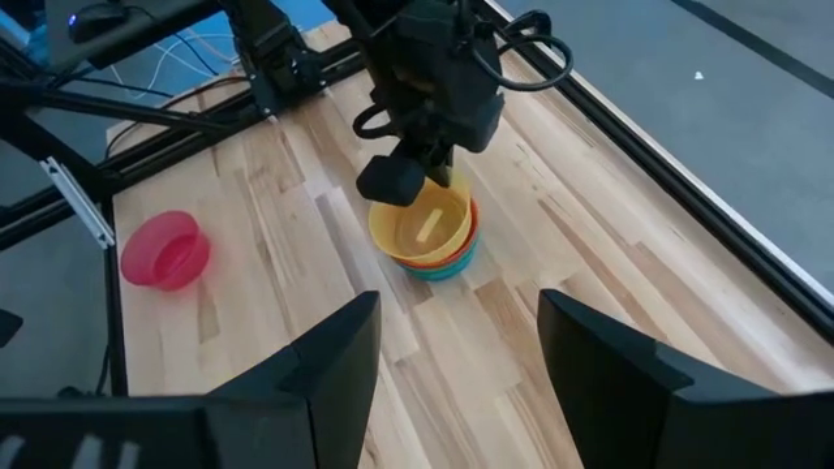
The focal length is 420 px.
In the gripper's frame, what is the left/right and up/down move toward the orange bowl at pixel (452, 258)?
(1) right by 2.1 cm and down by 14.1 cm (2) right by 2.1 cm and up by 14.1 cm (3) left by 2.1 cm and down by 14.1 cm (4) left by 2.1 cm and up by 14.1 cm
1
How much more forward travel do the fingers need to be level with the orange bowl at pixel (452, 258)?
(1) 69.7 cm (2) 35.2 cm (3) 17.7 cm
2
